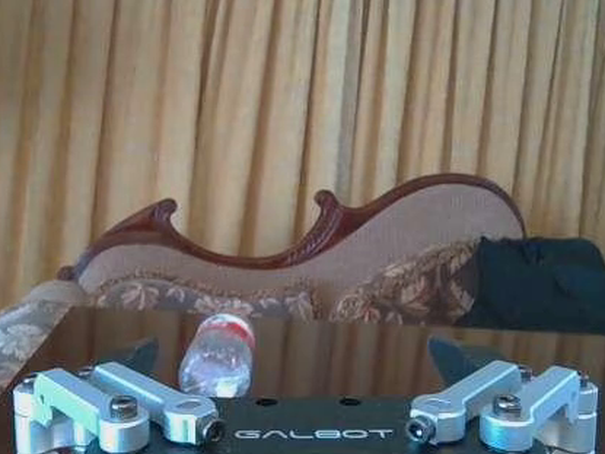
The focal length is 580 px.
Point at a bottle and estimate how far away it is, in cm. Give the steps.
Position in the image: (216, 364)
Edges: (186, 351), (251, 359)
Size in pixels = sqrt((251 - 186)^2 + (359 - 351)^2) = 65 px
Real size ≈ 6.3 cm
Depth = focal length * real size / size in pixels = 580 * 6.3 / 65 = 56.2 cm
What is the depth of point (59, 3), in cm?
236.1
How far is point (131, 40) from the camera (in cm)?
242.9
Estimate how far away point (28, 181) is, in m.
2.411
